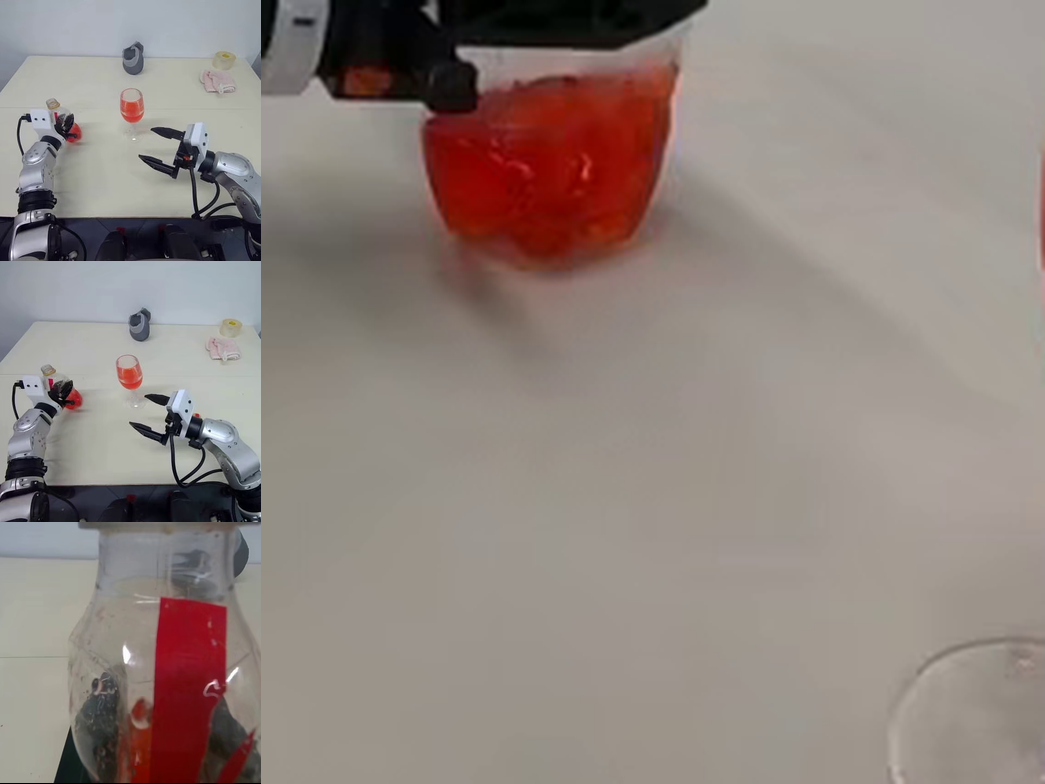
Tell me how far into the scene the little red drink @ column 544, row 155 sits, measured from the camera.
38.2 cm, roughly.
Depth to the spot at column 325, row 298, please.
The depth is 38.9 cm.
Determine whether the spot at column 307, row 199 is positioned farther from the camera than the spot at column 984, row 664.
Yes
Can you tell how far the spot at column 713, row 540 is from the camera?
Roughly 33.5 cm.
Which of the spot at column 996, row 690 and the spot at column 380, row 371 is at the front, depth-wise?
The spot at column 996, row 690.
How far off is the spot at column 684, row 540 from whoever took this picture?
33.4 cm from the camera.
